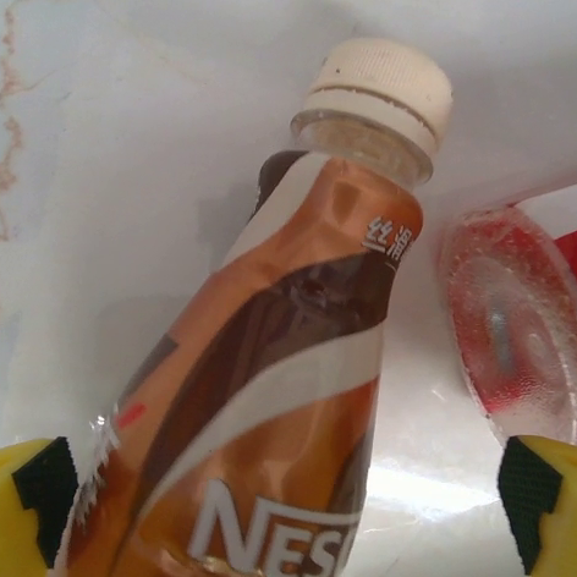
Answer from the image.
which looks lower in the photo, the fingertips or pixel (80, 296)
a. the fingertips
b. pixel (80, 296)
a. the fingertips
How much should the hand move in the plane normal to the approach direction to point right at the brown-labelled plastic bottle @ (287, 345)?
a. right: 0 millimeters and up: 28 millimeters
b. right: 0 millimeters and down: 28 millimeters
a. right: 0 millimeters and up: 28 millimeters
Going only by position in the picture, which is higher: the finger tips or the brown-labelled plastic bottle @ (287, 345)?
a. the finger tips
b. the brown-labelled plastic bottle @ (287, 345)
b. the brown-labelled plastic bottle @ (287, 345)
